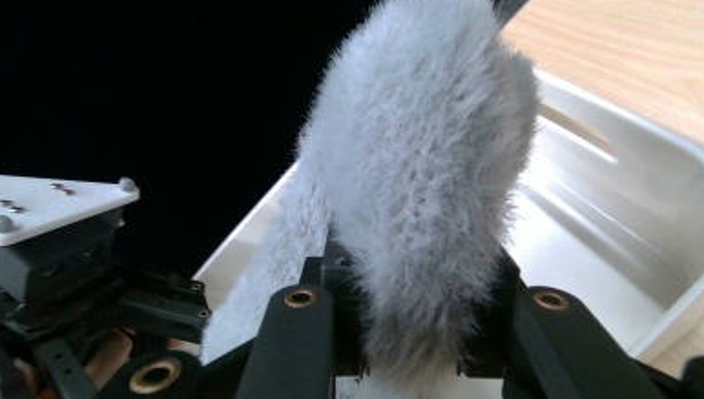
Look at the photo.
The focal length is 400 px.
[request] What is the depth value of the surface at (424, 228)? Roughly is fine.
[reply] Roughly 0.08 meters.
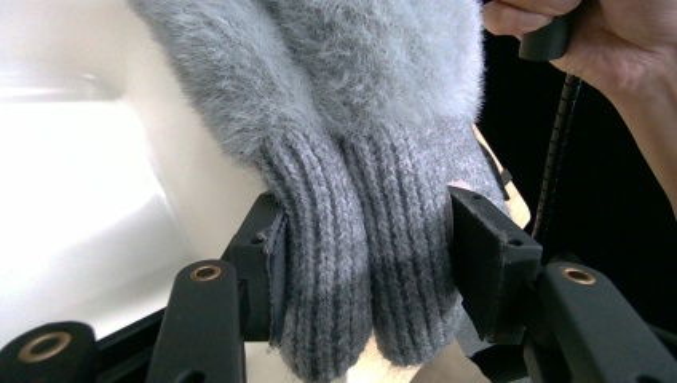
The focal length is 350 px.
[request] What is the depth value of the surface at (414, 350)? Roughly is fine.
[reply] Roughly 0.09 meters.
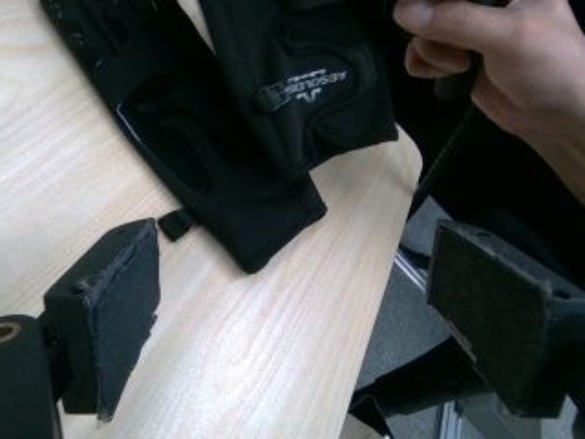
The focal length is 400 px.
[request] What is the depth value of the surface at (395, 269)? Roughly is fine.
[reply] Roughly 1.29 meters.
